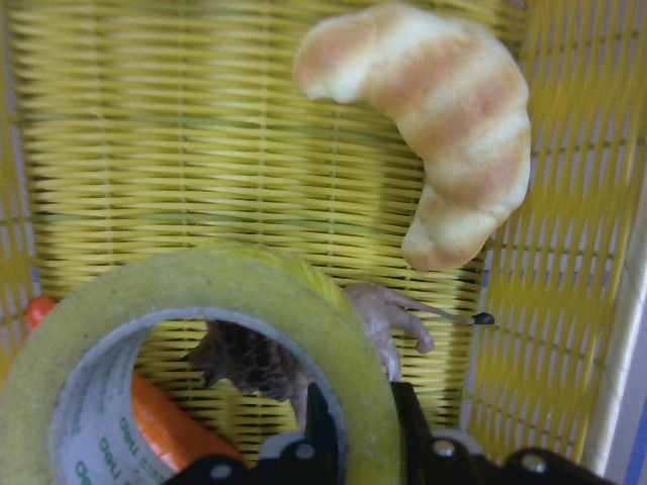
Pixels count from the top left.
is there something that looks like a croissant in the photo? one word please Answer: yes
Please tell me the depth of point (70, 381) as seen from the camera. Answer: That's 115 millimetres.
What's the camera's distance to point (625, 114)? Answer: Around 168 millimetres.
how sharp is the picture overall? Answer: it's a bit soft and grainy, though the main objects are still easy to make out.
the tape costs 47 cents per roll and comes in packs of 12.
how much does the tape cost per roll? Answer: 47 cents
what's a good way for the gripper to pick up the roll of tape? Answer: put one finger inside the ring and one outside, then pinch the wall of the roll and lift it straight up.
